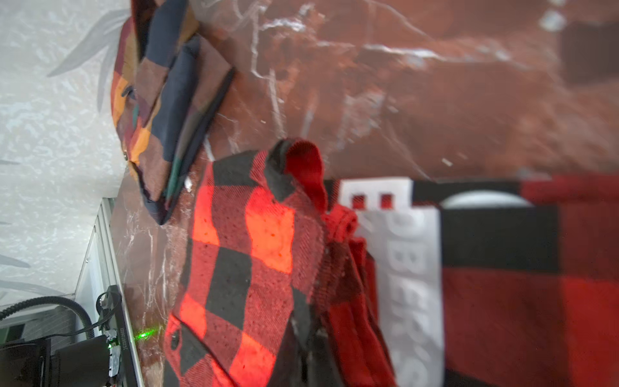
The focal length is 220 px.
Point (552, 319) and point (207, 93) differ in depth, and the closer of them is point (552, 319).
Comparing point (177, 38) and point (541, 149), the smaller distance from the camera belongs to point (541, 149).
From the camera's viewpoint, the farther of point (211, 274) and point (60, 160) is point (60, 160).
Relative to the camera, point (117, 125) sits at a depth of thirty-seven centimetres.
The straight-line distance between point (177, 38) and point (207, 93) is nine centimetres.
